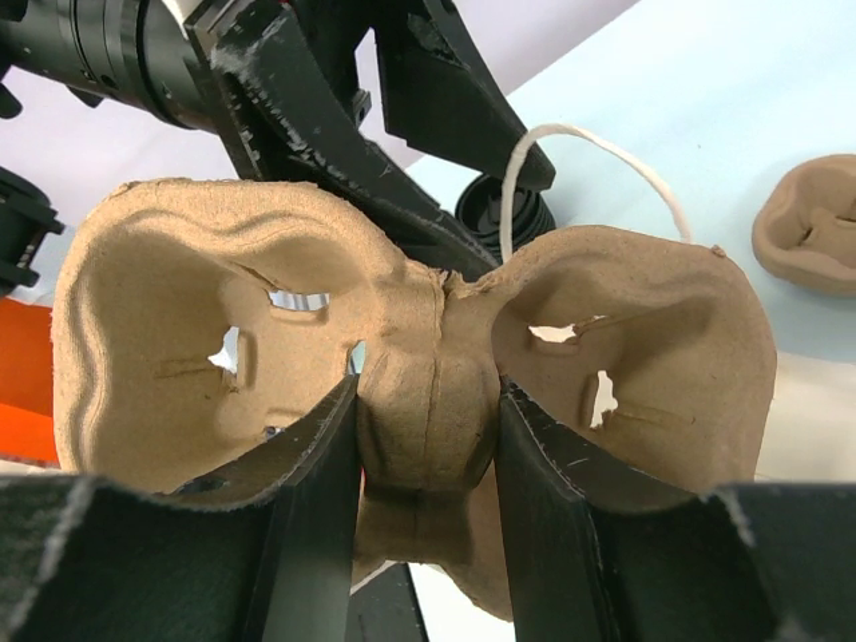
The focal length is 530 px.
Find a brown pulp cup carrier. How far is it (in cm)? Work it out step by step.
Location: (177, 261)
Opposite edges: (55, 350), (758, 452)
Size in the image = √((758 - 55)² + (452 - 350)²) = 710 px
Actual size ≈ 19.8 cm
Depth = focal length × actual size / size in the image = 530 × 19.8 / 710 = 14.8 cm
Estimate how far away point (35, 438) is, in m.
0.746
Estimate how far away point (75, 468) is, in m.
0.138
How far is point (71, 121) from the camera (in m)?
0.626
